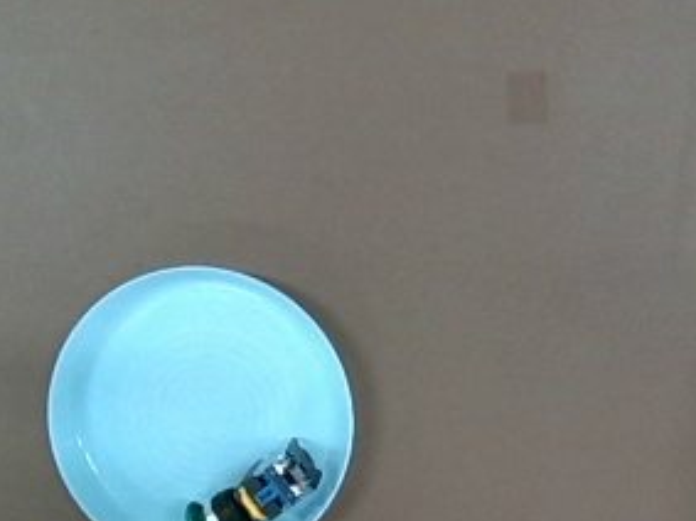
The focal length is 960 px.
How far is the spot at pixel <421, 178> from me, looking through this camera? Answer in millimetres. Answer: Roughly 566 millimetres
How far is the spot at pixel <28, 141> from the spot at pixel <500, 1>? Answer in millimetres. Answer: Roughly 292 millimetres
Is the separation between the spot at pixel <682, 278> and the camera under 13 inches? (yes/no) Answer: No
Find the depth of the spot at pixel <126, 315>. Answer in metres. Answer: Roughly 0.59 metres
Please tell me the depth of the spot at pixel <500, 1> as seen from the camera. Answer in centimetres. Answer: Roughly 56 centimetres
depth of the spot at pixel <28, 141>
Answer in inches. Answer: Roughly 23 inches
